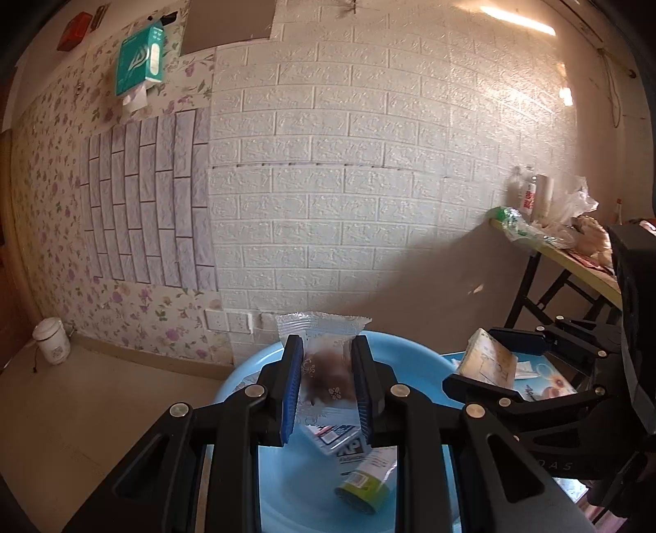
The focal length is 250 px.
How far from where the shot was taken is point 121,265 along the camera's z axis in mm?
736

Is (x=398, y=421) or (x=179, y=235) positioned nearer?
(x=398, y=421)

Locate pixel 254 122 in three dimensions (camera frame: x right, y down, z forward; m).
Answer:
(-0.197, -0.423, 0.572)

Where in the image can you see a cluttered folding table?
(554, 244)

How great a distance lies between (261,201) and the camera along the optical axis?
670 mm

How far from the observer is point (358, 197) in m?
0.67

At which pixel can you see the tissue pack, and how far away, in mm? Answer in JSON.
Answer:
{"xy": [488, 363], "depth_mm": 143}

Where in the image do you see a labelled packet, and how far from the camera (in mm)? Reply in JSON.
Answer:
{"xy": [342, 441], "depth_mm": 229}

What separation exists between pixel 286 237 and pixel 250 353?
479 millimetres

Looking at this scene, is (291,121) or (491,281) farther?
(491,281)

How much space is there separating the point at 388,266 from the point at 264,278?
0.39 m

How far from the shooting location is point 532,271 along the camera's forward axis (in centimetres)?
65.0

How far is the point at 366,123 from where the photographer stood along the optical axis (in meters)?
0.58

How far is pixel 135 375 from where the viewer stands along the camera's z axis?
0.89m

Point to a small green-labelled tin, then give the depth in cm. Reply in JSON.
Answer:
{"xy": [361, 488], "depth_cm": 16.0}

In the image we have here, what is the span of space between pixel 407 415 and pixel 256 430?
0.04 metres

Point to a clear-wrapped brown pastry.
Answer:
(328, 371)

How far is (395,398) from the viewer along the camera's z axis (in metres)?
0.07

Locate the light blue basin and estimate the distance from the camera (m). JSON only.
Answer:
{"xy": [239, 374], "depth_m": 0.227}

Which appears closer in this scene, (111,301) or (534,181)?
(534,181)

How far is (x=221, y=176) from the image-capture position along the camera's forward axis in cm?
63.3

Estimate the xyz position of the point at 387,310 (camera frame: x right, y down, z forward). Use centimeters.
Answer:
(20.3, 10.7, 83.0)

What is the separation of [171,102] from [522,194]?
1151 mm
